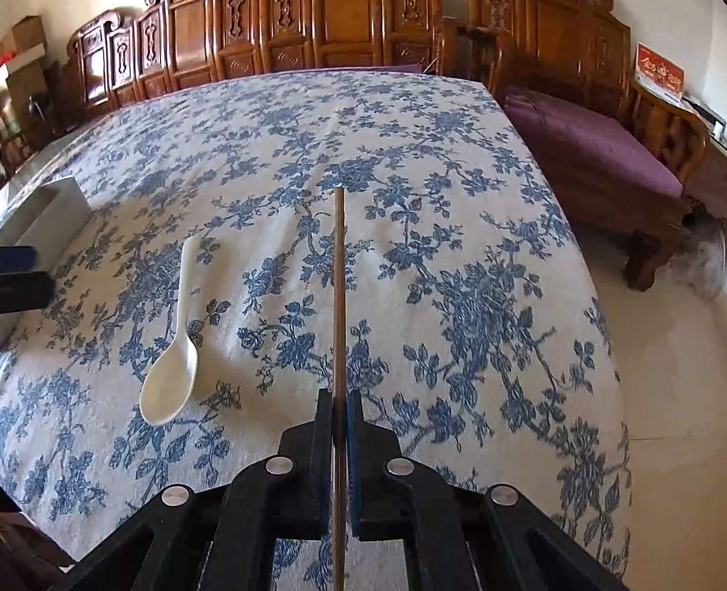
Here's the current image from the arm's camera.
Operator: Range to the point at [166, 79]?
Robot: Looking through the camera, the point at [166, 79] is about 1.127 m away.
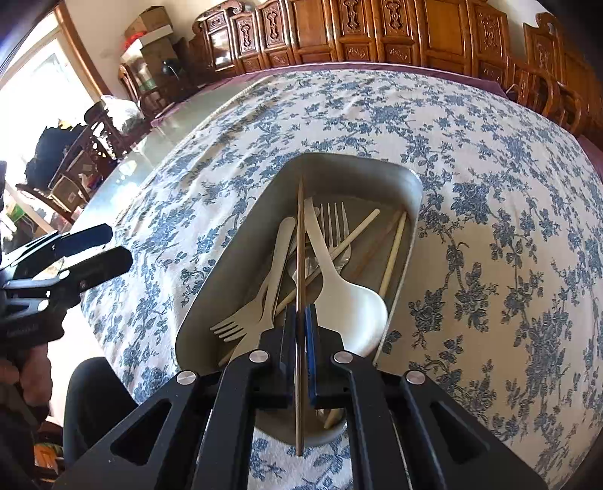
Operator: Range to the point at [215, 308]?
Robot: Looking through the camera, the point at [215, 308] is about 0.163 m away.
